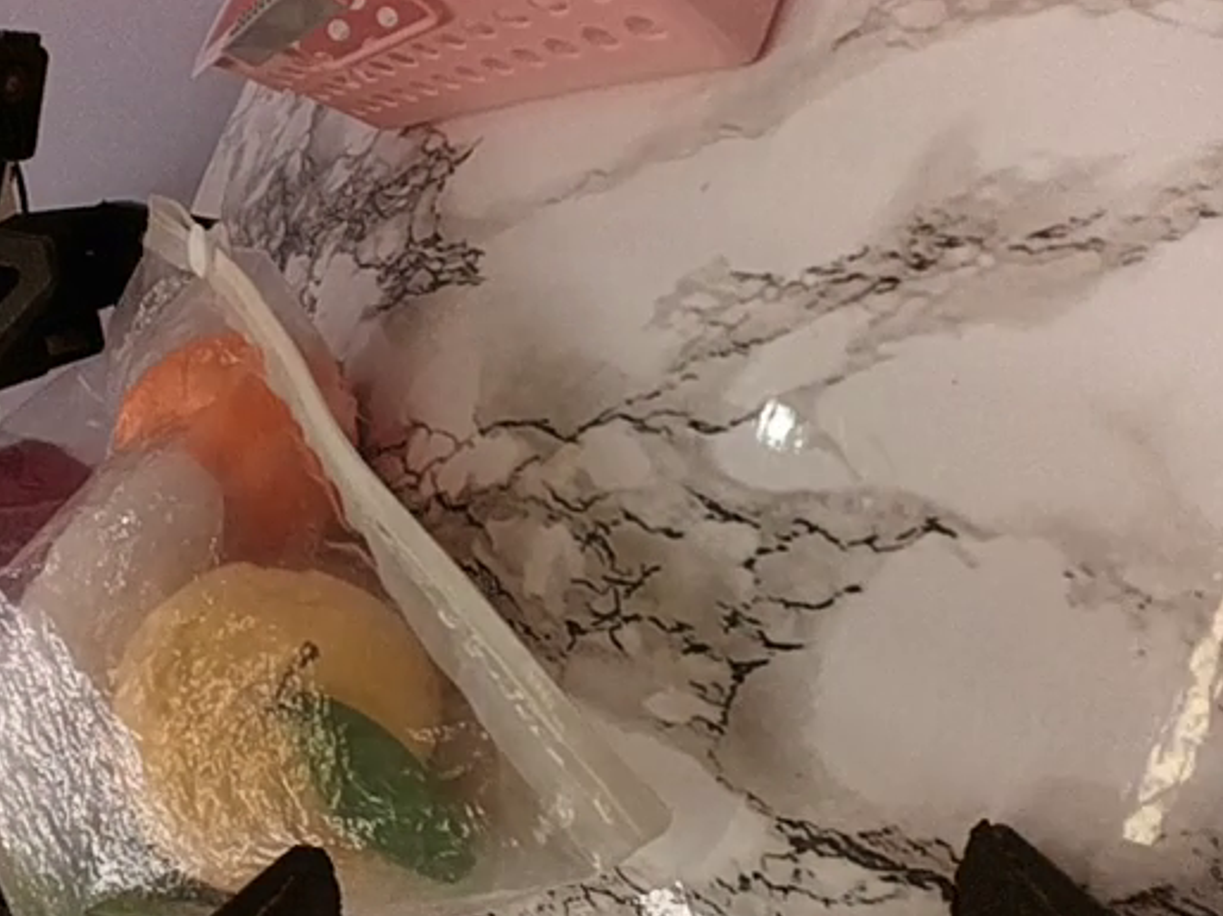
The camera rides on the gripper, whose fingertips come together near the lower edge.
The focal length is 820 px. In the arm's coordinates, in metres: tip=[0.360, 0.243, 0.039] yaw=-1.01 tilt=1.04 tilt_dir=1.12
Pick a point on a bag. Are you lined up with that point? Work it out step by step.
Bag: at (224, 662)
Spot straight below the gripper: (789, 868)
Gap right in the image ≈ -0.079 m
Gap up in the image ≈ 0.033 m
Image right, in the arm's axes = (cos(yaw), sin(yaw)) = (cos(-1.01), sin(-1.01)) = (0.532, -0.847)
Image up, in the arm's axes = (-sin(yaw), cos(yaw)) = (0.847, 0.532)
Move = gap right · image right + gap up · image up = -0.079 · (0.532, -0.847) + 0.033 · (0.847, 0.532) = (-0.014, 0.084) m
New position = tip + move = (0.360, 0.243) + (-0.014, 0.084) = (0.346, 0.327) m
Length of the move = √((-0.014)² + 0.084²) = 0.085 m
Lined up (within 0.02 m)? 0.085 ≥ 0.02, so no
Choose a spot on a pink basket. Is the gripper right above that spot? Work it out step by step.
Pink basket: at (400, 20)
Spot straight below the gripper: (789, 868)
Gap right in the image ≈ -0.054 m
Gap up in the image ≈ 0.184 m
Image right, in the arm's axes = (cos(yaw), sin(yaw)) = (cos(-1.01), sin(-1.01)) = (0.532, -0.847)
Image up, in the arm's axes = (-sin(yaw), cos(yaw)) = (0.847, 0.532)
Move = gap right · image right + gap up · image up = -0.054 · (0.532, -0.847) + 0.184 · (0.847, 0.532) = (0.127, 0.144) m
New position = tip + move = (0.360, 0.243) + (0.127, 0.144) = (0.487, 0.387) m
Length of the move = √(0.127² + 0.144²) = 0.192 m
Lined up (within 0.02 m)? 0.192 ≥ 0.02, so no
